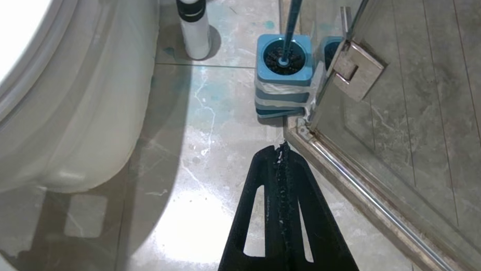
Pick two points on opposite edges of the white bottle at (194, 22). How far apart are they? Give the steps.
True size ≈ 5.4 cm
Opposite edges: (181, 24), (207, 21)
Size in the image = √((207 - 181)² + (24 - 21)²) = 26 px
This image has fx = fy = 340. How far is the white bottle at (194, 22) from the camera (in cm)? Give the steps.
Depth = focal length × true size / size in the image = 340 × 5.4 / 26 = 70.6 cm
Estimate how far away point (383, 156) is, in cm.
54.4
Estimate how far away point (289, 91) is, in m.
0.578
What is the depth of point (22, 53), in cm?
23.0
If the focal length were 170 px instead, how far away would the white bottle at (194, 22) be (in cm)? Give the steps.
Depth = focal length × true size / size in the image = 170 × 5.4 / 26 = 35.3 cm
